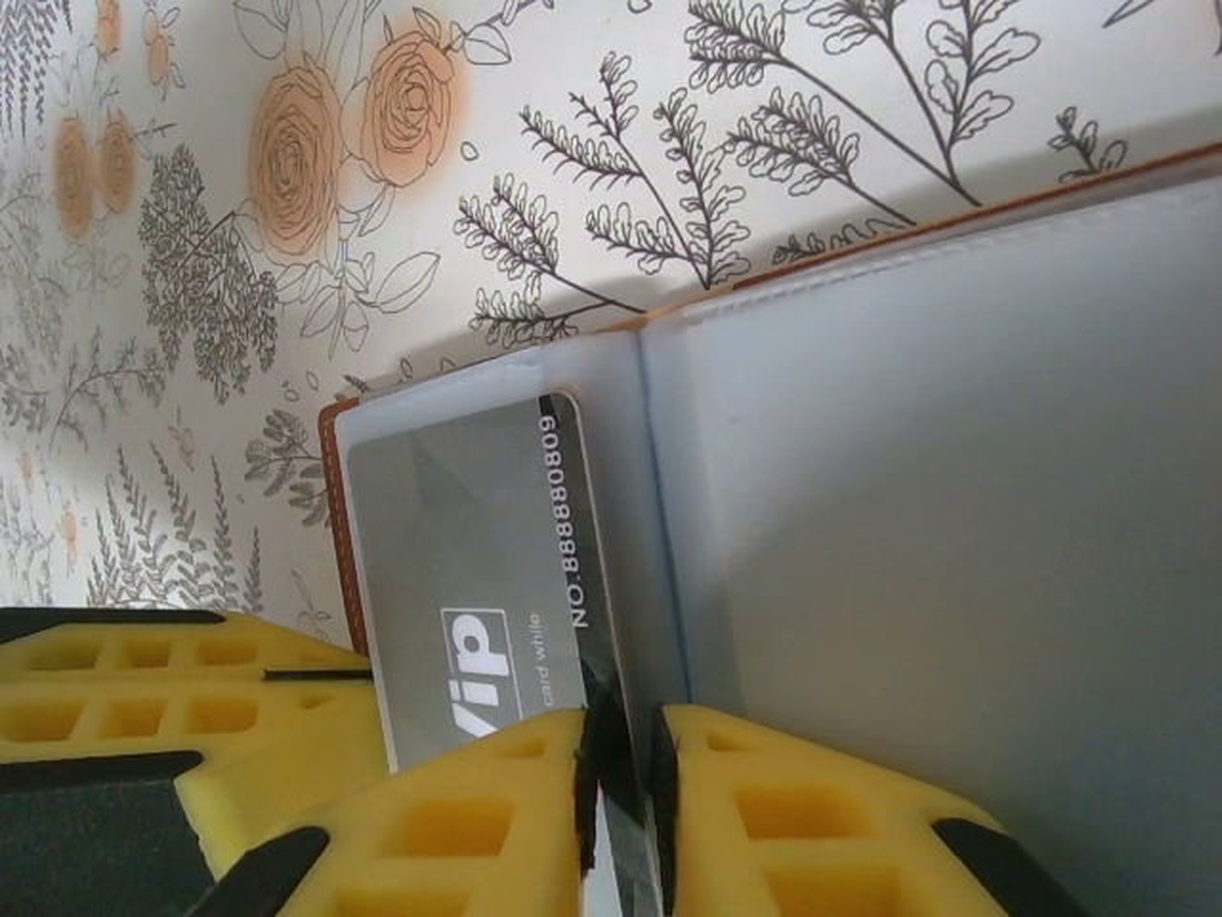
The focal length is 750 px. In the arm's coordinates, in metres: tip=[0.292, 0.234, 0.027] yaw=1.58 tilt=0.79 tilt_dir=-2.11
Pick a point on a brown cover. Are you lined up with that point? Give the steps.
Brown cover: at (1194, 163)
Spot straight below the gripper: (626, 742)
Offset right in the image ≈ 0.055 m
Offset up in the image ≈ 0.062 m
Image right, in the arm's axes = (cos(yaw), sin(yaw)) = (cos(1.58), sin(1.58)) = (-0.009, 1.000)
Image up, in the arm's axes = (-sin(yaw), cos(yaw)) = (-1.000, -0.009)
Move = offset right × image right + offset up × image up = 0.055 × (-0.009, 1.000) + 0.062 × (-1.000, -0.009) = (-0.062, 0.054) m
Goal = tip + move = (0.292, 0.234) + (-0.062, 0.054) = (0.230, 0.288) m
Length of the move = √((-0.062)² + 0.054²) = 0.082 m
Lined up (within 0.02 m)? 0.082 ≥ 0.02, so no
